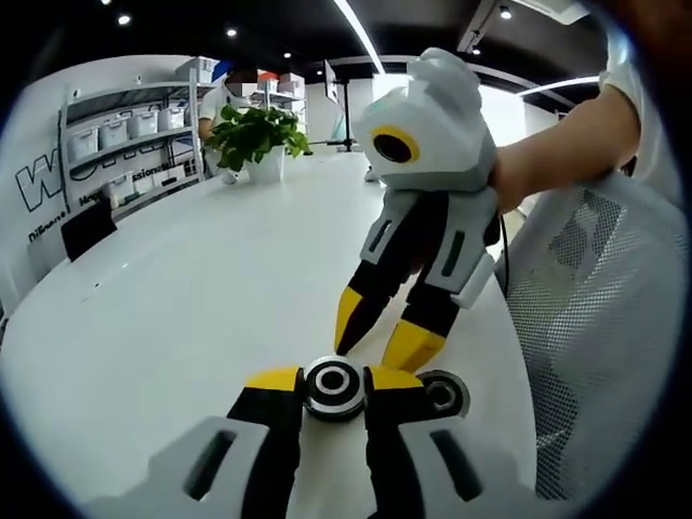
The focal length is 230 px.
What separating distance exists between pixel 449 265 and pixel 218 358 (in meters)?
0.175

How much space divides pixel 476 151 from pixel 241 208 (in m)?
0.505

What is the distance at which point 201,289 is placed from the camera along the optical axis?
0.227m

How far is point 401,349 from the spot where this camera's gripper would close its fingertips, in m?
0.031

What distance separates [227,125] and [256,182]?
239 millimetres

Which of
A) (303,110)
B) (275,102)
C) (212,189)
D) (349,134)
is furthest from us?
(303,110)

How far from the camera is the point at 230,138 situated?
60.8cm

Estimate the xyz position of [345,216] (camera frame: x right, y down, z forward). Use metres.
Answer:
(0.007, -0.081, 0.399)

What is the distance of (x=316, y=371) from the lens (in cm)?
12.5

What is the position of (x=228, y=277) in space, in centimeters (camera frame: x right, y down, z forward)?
(-13.3, 1.7, 24.7)

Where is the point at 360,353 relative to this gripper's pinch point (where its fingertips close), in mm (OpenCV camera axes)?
(11, 8, 44)

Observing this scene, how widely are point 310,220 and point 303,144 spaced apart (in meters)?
0.451

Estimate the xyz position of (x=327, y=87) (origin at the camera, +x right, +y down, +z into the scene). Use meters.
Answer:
(-0.122, -1.495, 1.521)

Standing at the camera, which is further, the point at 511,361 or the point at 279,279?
the point at 279,279

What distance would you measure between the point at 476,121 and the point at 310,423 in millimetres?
199

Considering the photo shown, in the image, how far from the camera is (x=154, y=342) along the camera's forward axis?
15.4 centimetres

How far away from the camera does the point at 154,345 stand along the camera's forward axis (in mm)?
150

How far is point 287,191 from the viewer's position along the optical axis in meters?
0.586

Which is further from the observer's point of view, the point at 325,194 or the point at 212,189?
the point at 212,189

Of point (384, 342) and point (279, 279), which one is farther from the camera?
point (279, 279)

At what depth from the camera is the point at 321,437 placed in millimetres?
104

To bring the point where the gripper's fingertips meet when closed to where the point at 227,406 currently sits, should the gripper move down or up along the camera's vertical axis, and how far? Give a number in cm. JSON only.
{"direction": "down", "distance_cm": 3.8}

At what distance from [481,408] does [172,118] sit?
262.6 centimetres

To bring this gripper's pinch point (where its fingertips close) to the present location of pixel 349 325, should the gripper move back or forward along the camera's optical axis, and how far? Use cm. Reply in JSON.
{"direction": "forward", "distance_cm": 3.6}

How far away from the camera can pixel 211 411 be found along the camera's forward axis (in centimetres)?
11.1

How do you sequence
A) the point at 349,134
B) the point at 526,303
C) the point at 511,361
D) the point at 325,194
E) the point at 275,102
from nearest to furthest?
the point at 511,361
the point at 526,303
the point at 325,194
the point at 349,134
the point at 275,102

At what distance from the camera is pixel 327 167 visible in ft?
3.185
